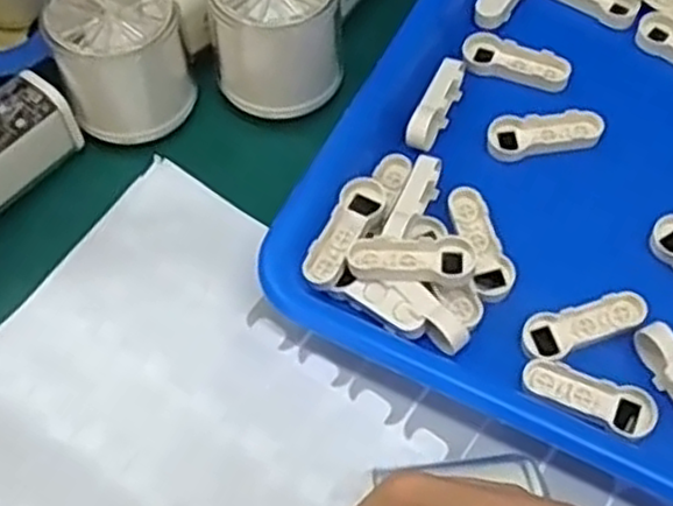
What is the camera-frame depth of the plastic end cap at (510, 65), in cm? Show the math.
Edges: (462, 47), (569, 79)
Physical span across the line of sight ≈ 5.3 cm
Span in the image = sqrt((569 - 462)^2 + (79 - 47)^2) = 112 px
Focal length ≈ 840 px
Distance from the camera = focal length * physical span / span in the image = 840 * 5.3 / 112 = 39.8 cm
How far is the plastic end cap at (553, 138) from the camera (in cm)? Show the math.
Edges: (486, 140), (604, 131)
Physical span across the line of sight ≈ 5.3 cm
Span in the image = sqrt((604 - 486)^2 + (140 - 131)^2) = 118 px
Distance from the camera = focal length * physical span / span in the image = 840 * 5.3 / 118 = 37.7 cm
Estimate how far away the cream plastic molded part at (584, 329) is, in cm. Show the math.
Edges: (522, 343), (647, 308)
Physical span across the line of sight ≈ 5.2 cm
Span in the image = sqrt((647 - 522)^2 + (343 - 308)^2) = 130 px
Distance from the camera = focal length * physical span / span in the image = 840 * 5.2 / 130 = 33.6 cm
